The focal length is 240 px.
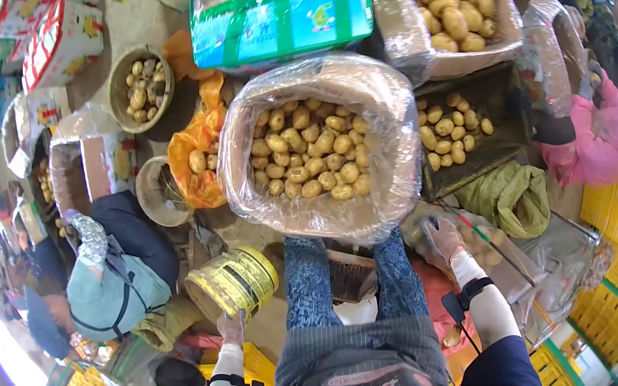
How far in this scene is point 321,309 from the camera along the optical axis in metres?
0.595

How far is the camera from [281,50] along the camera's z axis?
20.31 inches

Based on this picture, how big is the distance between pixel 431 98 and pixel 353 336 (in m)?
0.874

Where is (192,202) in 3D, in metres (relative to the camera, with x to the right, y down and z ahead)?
(-0.380, 0.039, 0.733)

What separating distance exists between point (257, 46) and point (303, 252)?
0.649 metres

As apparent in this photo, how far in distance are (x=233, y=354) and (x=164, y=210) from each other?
1.976 feet

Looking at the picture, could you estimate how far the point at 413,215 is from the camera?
101.1 centimetres

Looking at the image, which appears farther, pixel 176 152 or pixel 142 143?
pixel 142 143

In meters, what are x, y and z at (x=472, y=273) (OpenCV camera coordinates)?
(0.302, 0.162, 0.365)

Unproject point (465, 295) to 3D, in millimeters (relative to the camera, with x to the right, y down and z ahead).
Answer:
(289, 203, 360)

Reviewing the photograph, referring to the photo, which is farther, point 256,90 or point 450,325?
point 450,325

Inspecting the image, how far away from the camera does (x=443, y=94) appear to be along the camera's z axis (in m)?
0.817

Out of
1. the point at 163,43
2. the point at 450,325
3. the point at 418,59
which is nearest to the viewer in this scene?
the point at 418,59

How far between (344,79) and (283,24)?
0.681ft

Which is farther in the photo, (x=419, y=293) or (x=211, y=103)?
(x=211, y=103)

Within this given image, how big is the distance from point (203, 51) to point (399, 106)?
0.526 m

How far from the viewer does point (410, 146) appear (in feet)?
2.024

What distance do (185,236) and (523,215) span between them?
1481 mm

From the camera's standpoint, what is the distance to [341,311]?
1.016 m

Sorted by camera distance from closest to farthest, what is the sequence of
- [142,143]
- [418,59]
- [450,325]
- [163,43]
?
[418,59] < [450,325] < [163,43] < [142,143]

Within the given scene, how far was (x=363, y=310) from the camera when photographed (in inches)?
40.88

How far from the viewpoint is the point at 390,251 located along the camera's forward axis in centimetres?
77.4

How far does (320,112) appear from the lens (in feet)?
2.535
